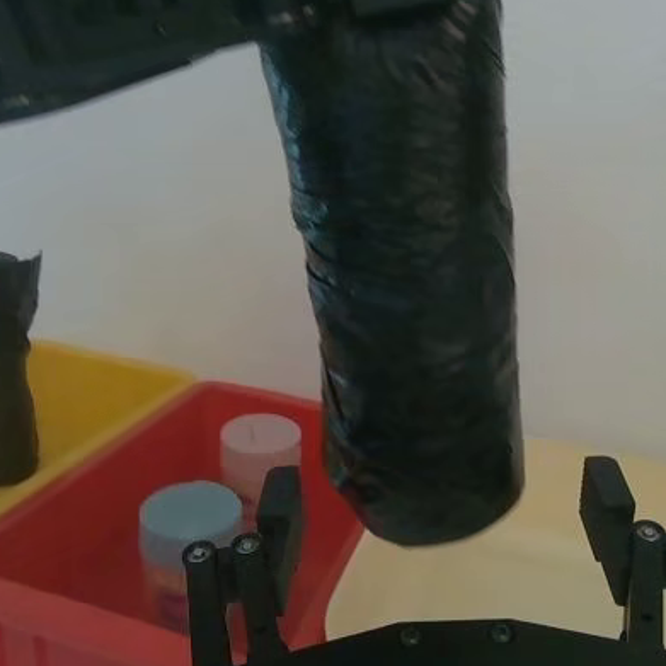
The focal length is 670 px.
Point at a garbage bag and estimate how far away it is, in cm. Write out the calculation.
Location: (406, 264)
Endpoints: (381, 27), (432, 544)
Span in pixels = sqrt((432 - 381)**2 + (544 - 27)**2) = 520 px
Physical span ~ 10.7 cm
Depth = focal length * physical span / span in pixels = 670 * 10.7 / 520 = 13.8 cm
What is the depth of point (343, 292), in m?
0.132
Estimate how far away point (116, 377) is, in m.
0.518
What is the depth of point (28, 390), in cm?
45.8
